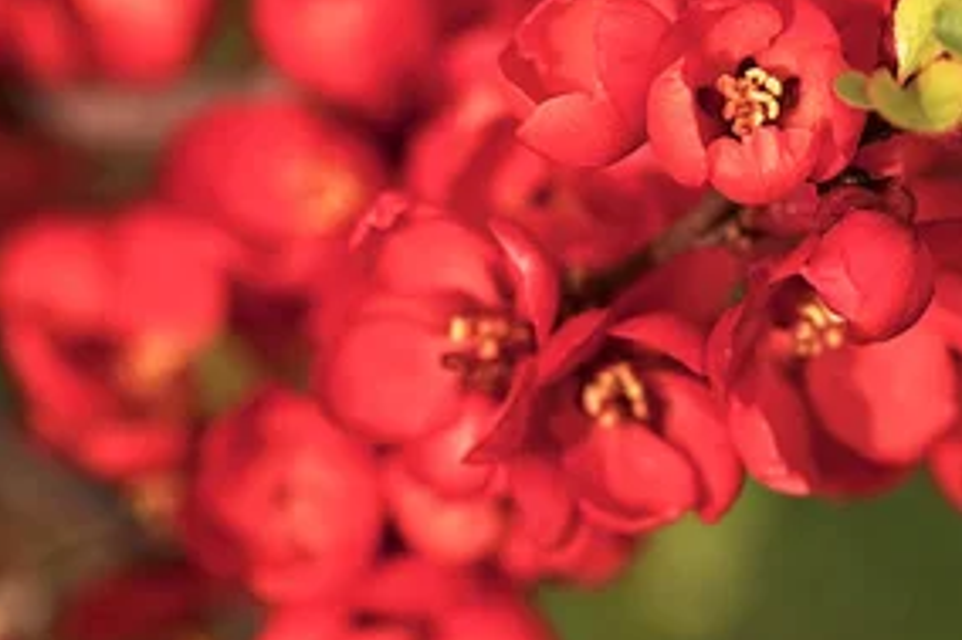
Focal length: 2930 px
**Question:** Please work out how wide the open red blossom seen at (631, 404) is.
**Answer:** ~3.6 cm

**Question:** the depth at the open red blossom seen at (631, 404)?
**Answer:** ~37.0 cm

